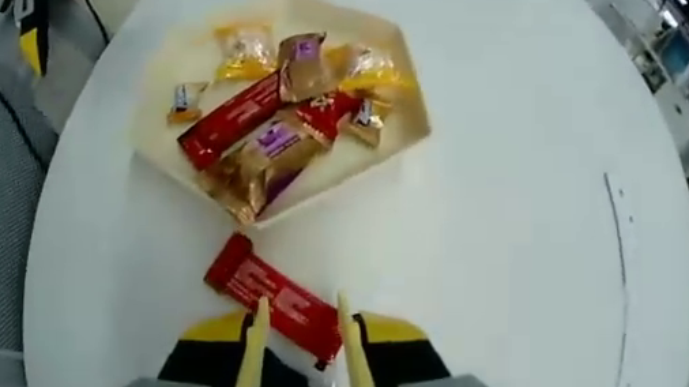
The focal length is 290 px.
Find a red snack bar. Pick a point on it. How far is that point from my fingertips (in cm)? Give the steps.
Where the fingertips would meet: pixel (330, 305), depth ≈ 12.8 cm
Red snack bar: pixel (255, 104), depth ≈ 18.2 cm
Ahead = object depth - fingertip depth = 18.2 - 12.8 = 5.4 cm
Right of the fingertips ≈ -4.5 cm
Down from the fingertips ≈ -11.2 cm
Distance = sqrt(ahead^2 + right^2 + down^2) = sqrt(5.4^2 + (-4.5)^2 + (-11.2)^2) = 13.2 cm
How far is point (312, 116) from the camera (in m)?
0.18
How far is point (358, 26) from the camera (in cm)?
21.4
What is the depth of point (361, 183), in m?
0.18
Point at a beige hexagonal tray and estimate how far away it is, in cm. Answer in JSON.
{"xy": [189, 56], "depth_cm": 21.5}
